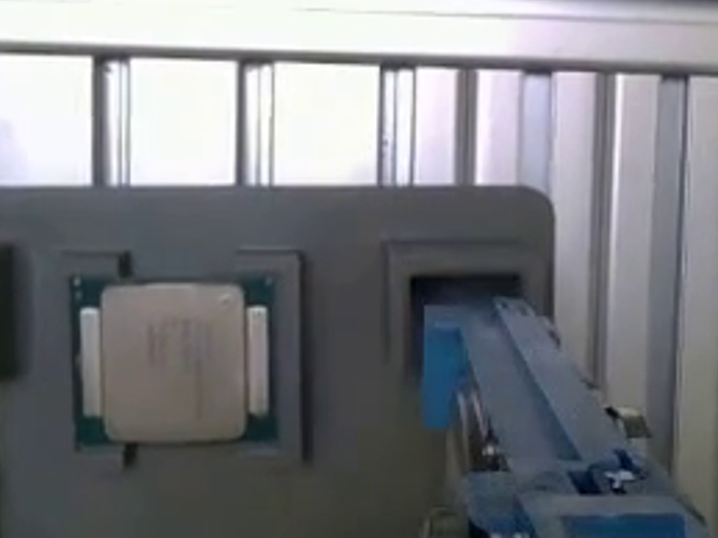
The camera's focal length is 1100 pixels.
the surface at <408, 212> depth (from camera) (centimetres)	30.6
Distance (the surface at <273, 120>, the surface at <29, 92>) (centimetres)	6.7
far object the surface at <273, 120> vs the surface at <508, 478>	surface at <273, 120>
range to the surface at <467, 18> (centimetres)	30.9
